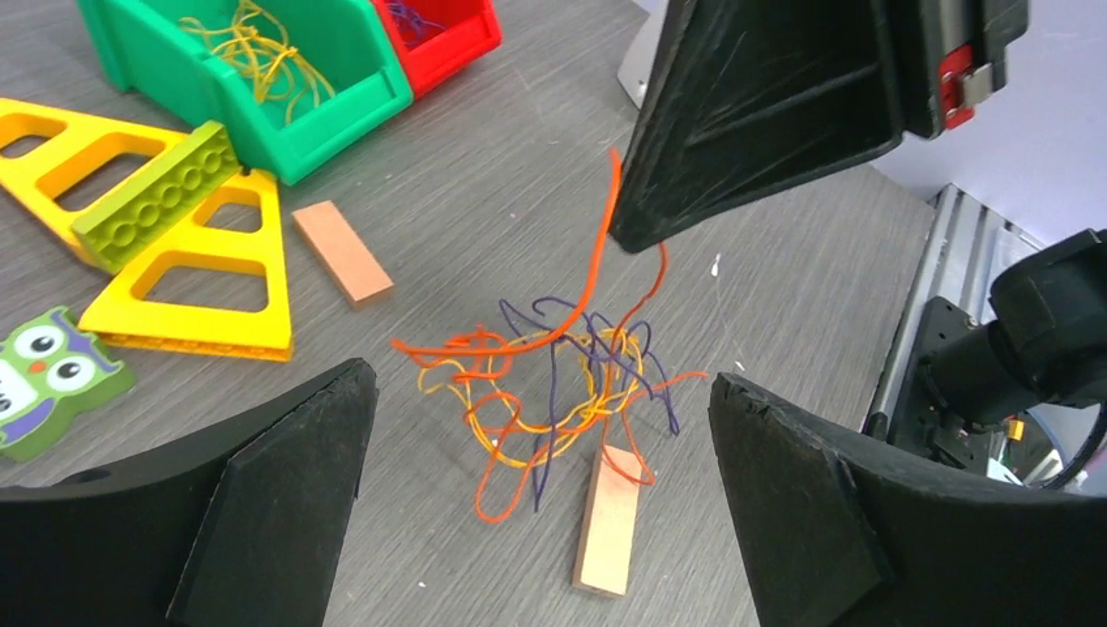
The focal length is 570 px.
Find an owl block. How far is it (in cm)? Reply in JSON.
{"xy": [63, 378], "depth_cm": 25.4}
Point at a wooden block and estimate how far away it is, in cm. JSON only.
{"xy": [359, 274], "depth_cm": 33.5}
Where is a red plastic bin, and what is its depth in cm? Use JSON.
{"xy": [454, 45], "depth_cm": 43.9}
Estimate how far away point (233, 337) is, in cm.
28.9
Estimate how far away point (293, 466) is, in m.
0.102
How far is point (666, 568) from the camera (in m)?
0.306
